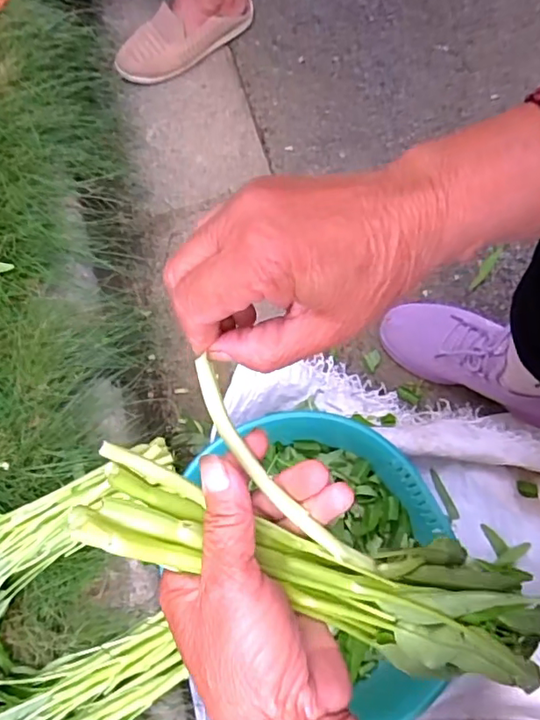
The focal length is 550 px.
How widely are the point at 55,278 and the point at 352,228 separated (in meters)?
0.482

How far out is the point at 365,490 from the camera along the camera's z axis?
63.0 centimetres

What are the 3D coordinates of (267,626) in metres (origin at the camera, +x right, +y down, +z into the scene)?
(-0.001, 0.102, 0.207)

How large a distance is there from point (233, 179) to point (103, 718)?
69.2 cm

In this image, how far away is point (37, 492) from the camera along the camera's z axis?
0.552 metres

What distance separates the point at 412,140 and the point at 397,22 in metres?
0.211

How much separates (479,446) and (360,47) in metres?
0.629

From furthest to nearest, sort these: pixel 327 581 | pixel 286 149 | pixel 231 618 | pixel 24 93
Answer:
1. pixel 286 149
2. pixel 24 93
3. pixel 327 581
4. pixel 231 618

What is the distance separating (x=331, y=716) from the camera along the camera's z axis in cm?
21.4

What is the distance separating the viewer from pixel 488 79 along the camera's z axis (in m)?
0.830

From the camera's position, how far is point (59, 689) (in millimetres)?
478

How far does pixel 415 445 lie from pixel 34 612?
442mm

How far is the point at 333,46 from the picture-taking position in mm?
876

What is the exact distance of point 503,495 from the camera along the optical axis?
648 mm

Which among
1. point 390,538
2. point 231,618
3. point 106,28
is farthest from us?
point 106,28

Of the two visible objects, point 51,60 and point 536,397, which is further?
point 51,60

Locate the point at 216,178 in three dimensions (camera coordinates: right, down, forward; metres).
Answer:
(-0.084, -0.269, 0.828)

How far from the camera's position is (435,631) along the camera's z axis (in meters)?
0.270

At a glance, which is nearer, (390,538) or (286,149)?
(390,538)

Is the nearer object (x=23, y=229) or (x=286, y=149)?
(x=23, y=229)

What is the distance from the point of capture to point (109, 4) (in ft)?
3.173

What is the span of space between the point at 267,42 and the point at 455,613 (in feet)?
2.897

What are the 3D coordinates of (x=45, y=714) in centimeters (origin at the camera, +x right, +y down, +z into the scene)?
(-20.2, 31.9, 46.8)
